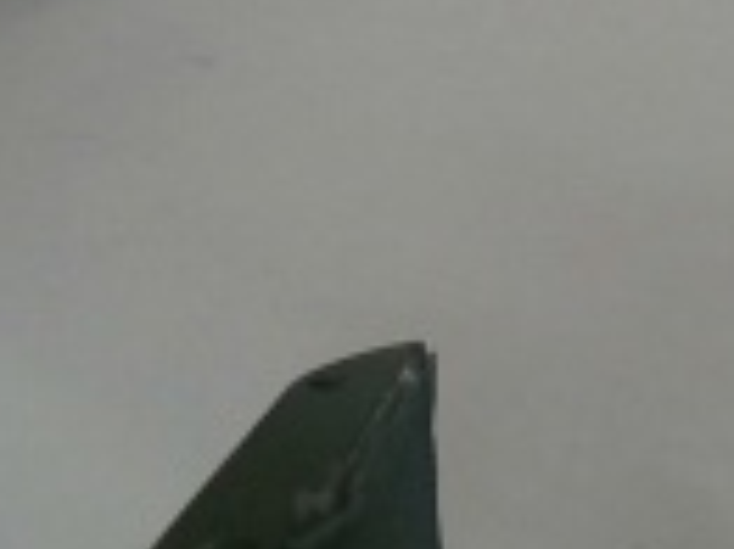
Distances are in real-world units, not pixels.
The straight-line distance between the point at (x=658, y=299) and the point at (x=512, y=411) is 23 mm.
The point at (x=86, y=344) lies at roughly 149 mm from the camera.
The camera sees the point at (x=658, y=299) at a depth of 141 mm.
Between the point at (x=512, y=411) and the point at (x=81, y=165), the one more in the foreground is the point at (x=512, y=411).
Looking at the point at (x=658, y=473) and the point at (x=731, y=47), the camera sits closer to the point at (x=658, y=473).
